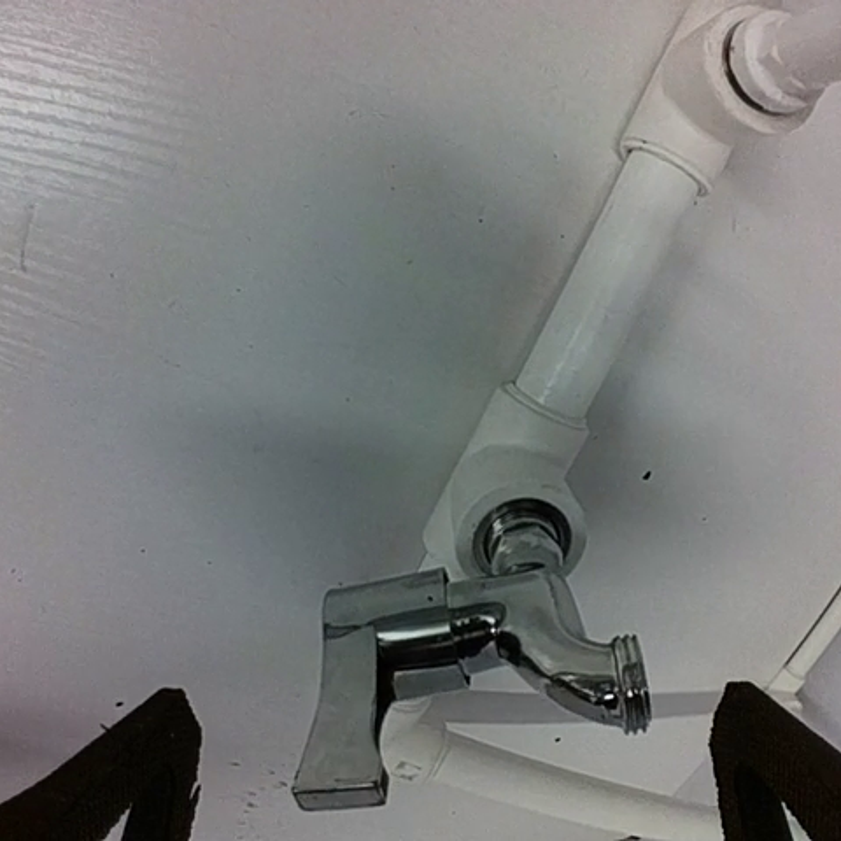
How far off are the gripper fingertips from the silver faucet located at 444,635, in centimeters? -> 3.0
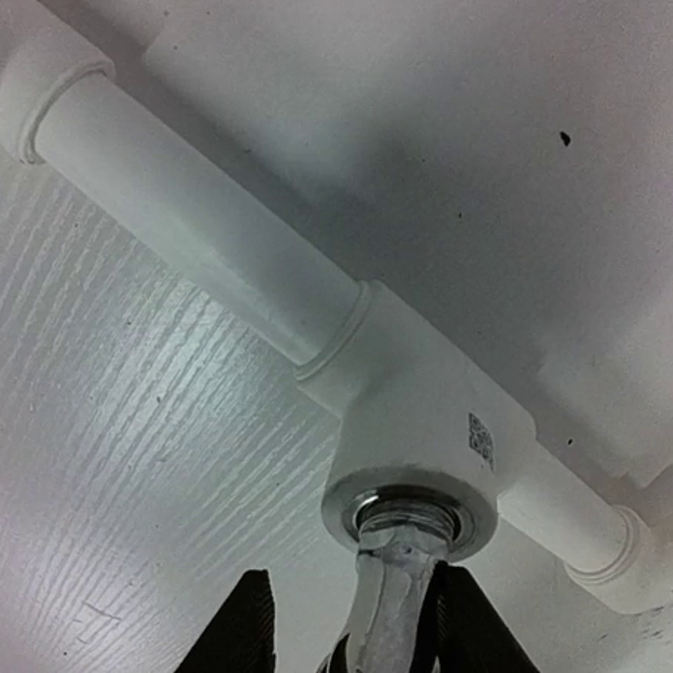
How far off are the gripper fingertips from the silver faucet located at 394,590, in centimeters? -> 1.4
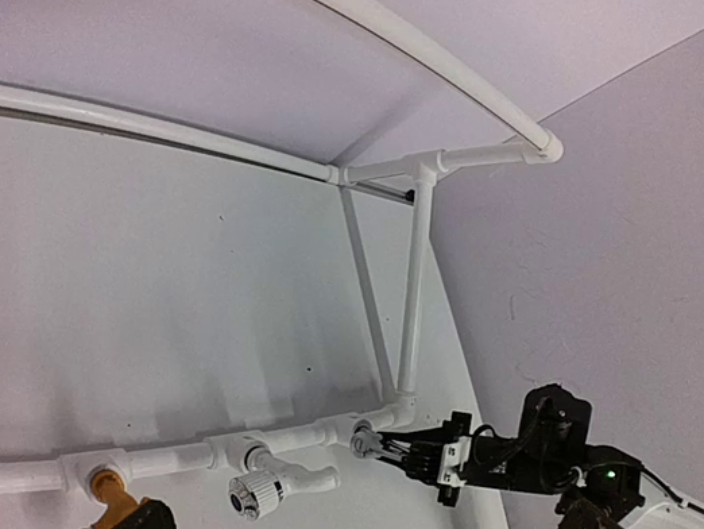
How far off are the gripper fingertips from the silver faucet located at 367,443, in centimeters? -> 42.4
